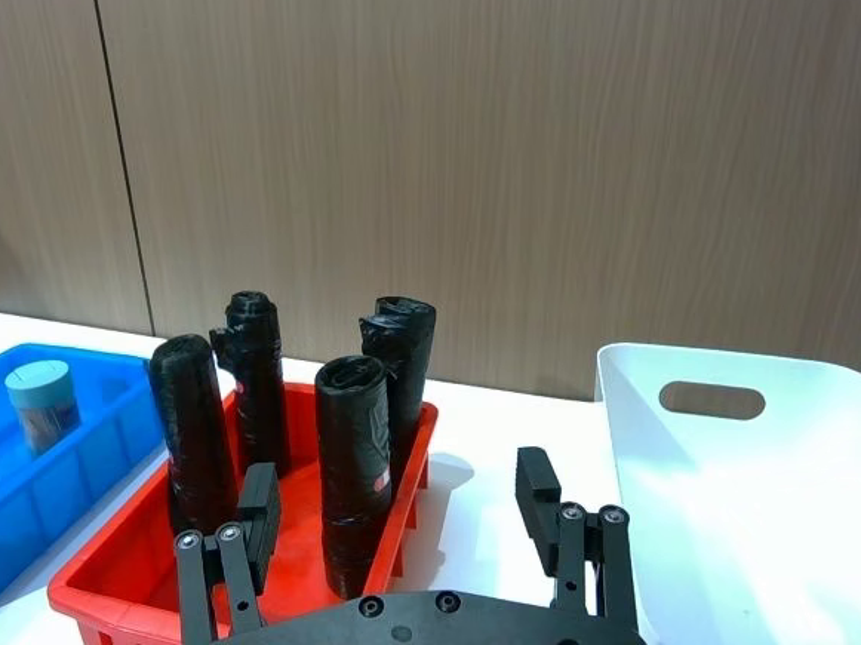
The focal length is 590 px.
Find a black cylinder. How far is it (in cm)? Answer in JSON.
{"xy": [348, 384], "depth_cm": 33.9}
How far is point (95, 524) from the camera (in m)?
0.453
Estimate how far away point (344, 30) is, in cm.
55.8
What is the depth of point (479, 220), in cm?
58.2
